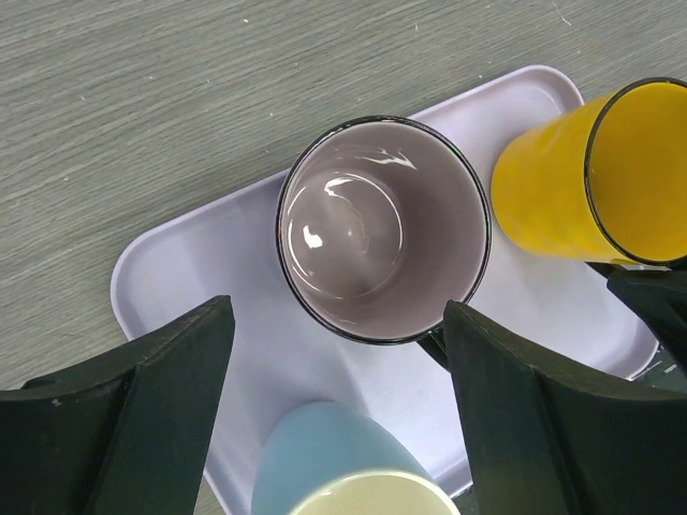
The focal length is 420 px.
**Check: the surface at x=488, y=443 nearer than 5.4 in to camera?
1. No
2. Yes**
2.

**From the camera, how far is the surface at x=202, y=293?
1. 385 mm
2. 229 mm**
2.

